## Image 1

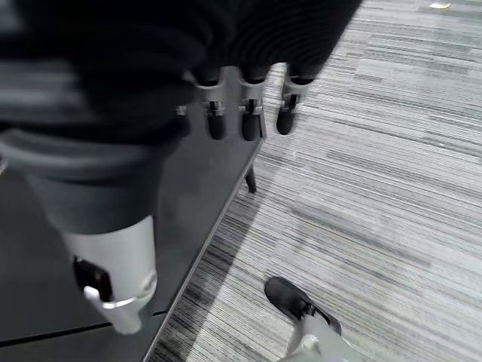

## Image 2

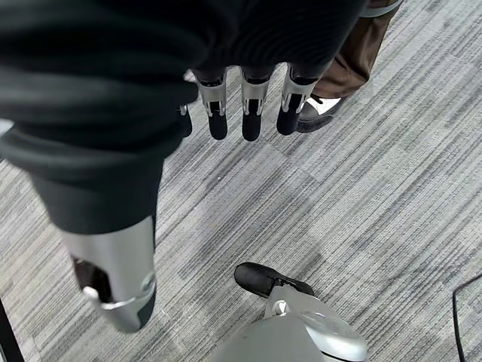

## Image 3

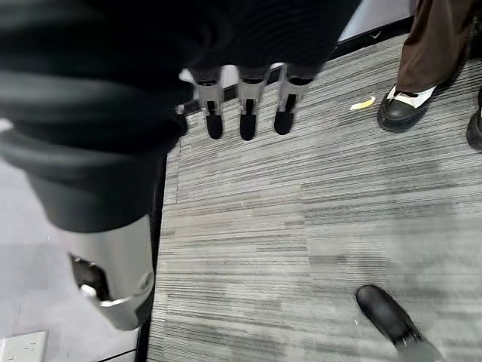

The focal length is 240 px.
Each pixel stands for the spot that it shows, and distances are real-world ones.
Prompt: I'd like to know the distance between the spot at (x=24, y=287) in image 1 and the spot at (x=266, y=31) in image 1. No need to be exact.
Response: around 0.21 meters

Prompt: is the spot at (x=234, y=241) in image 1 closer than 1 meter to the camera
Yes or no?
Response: yes

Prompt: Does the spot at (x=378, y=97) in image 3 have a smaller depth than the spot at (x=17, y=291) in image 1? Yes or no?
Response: no

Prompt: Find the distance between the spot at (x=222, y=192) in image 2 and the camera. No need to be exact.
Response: around 0.63 meters

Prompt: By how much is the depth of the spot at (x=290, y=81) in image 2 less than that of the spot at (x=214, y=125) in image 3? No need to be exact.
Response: 0.06 meters

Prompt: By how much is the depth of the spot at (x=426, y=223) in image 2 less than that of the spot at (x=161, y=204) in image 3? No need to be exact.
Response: 0.42 meters

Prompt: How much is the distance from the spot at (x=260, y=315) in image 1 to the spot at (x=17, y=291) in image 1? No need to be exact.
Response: around 0.54 meters

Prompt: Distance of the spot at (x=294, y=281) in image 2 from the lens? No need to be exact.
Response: around 0.53 meters

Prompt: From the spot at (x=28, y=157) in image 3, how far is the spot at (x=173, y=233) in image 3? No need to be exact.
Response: around 0.85 meters

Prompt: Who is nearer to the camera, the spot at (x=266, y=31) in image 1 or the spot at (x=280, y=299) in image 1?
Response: the spot at (x=266, y=31) in image 1

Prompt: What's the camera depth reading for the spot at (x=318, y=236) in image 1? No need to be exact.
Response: around 0.63 meters

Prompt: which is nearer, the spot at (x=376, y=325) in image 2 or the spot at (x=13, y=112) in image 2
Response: the spot at (x=13, y=112) in image 2

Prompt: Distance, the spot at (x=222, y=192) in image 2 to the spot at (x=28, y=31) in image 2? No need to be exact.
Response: around 0.59 meters

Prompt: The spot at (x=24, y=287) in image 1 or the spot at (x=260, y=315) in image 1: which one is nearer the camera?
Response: the spot at (x=24, y=287) in image 1

